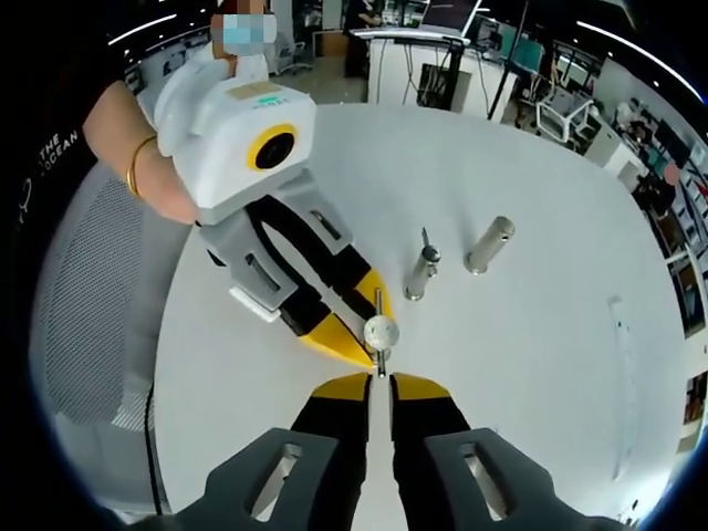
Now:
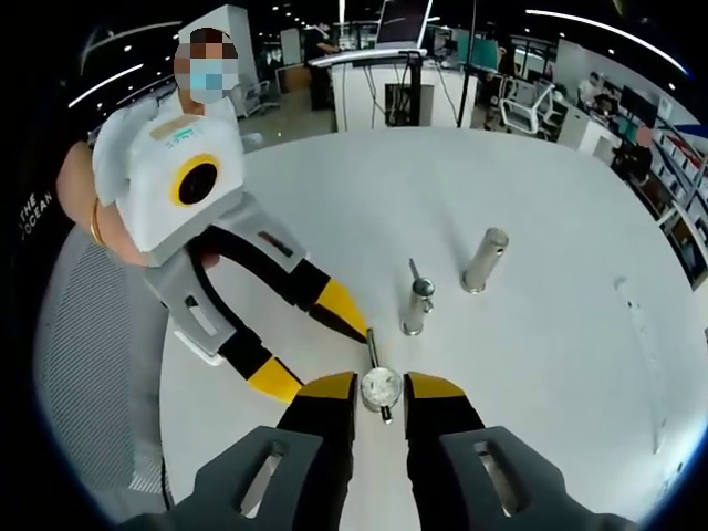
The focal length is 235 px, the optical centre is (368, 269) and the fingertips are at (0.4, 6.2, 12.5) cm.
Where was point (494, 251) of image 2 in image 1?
[500, 237]
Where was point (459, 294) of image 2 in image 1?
[461, 271]
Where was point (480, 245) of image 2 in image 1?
[488, 229]
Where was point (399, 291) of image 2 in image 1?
[406, 259]
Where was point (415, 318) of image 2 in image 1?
[418, 282]
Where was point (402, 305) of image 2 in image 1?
[406, 272]
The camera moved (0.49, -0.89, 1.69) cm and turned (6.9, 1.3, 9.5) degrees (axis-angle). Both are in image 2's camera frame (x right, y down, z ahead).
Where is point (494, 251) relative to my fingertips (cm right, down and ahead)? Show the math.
Same point in image 1: (500, 237)
Lens distortion: too large to triangulate
Depth ~ 15.3 cm
Right of the camera ~ 9.2 cm
Down from the camera ~ -1.3 cm
From the fingertips = (right, down, depth) - fingertips = (9.2, -1.3, 15.3) - (0.4, 6.2, 12.5) = (8.8, -7.5, 2.8) cm
Between the fingers? no
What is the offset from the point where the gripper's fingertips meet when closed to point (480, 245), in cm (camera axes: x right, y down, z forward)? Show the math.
Same point in image 1: (488, 229)
Lens distortion: small
With the camera's turn undone = (488, 229) rotated by (-6.9, -1.3, -9.5) degrees = (474, 240)
Parallax in x = 474 - 480 = -6 px, too small to triangulate
Depth ~ 16.5 cm
Right of the camera ~ 8.6 cm
Down from the camera ~ -1.9 cm
From the fingertips = (right, down, depth) - fingertips = (8.6, -1.9, 16.5) - (0.4, 6.2, 12.5) = (8.2, -8.1, 4.0) cm
Between the fingers? no
